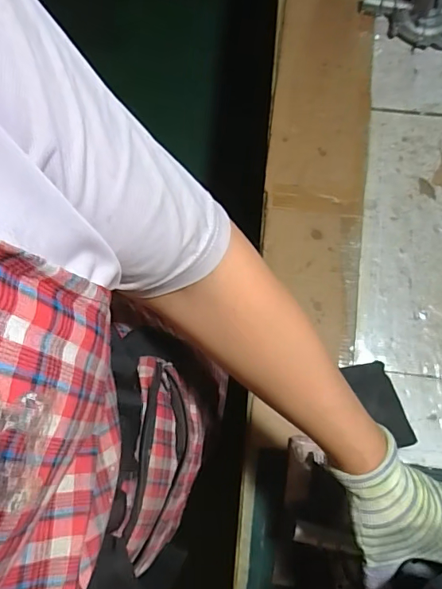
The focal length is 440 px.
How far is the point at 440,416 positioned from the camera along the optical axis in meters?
0.582

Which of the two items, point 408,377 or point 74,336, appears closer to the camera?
point 74,336

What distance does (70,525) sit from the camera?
21.0 centimetres

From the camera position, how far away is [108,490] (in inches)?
9.57

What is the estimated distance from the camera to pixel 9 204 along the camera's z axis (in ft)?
0.517

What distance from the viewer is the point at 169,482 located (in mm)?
348

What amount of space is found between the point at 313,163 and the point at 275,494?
1.620 ft

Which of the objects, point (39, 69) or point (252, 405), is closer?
point (39, 69)

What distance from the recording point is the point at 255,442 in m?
0.593

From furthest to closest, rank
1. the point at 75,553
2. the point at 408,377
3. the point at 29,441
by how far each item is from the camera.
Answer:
the point at 408,377 → the point at 75,553 → the point at 29,441

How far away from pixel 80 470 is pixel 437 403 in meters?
0.523

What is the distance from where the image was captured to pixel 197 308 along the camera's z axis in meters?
0.295

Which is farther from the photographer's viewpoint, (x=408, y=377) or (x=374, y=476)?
(x=408, y=377)

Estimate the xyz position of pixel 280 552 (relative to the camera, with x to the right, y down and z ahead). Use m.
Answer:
(0.077, 0.335, 0.543)

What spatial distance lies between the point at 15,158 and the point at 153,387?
22.4cm

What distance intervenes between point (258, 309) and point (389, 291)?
413 millimetres

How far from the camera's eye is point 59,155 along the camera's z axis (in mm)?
186

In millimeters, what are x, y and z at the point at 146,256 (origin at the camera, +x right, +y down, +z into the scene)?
(-39, -19, 243)

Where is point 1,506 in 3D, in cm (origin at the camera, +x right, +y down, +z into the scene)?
(-8.0, 7.8, 16.2)

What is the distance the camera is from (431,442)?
22.65 inches

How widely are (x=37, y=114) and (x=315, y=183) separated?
1.875 ft

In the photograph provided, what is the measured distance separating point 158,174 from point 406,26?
70.6 centimetres

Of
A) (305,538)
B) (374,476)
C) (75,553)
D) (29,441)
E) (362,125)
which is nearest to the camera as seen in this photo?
(29,441)
